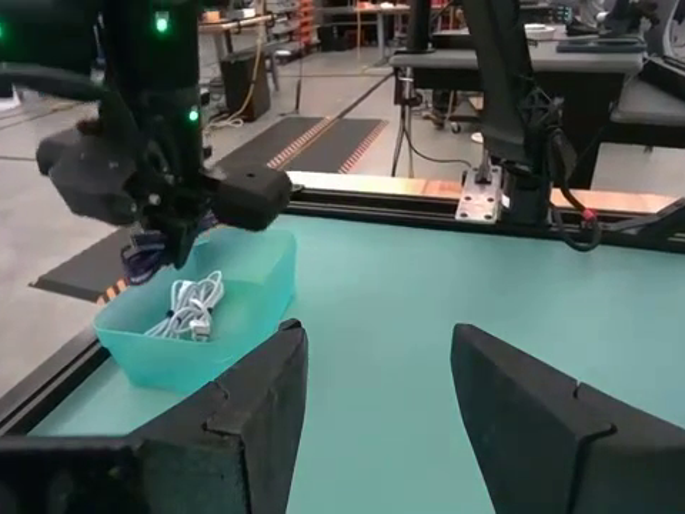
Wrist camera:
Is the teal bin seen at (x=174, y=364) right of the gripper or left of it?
Left.
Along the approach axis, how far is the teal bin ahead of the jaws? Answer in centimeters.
About 22.4cm.
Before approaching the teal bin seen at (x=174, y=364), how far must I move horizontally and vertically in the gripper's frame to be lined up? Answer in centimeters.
Left by 14.4cm, down by 15.0cm.
